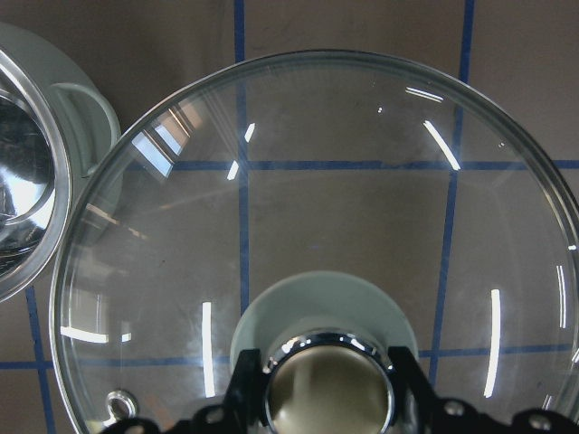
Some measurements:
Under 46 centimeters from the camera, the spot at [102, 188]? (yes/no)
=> Yes
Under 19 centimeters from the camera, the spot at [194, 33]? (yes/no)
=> No
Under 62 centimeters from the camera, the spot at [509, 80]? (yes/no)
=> Yes
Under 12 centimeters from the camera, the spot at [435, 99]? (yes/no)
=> No
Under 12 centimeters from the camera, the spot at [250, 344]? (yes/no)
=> No
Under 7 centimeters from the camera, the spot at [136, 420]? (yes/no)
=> No
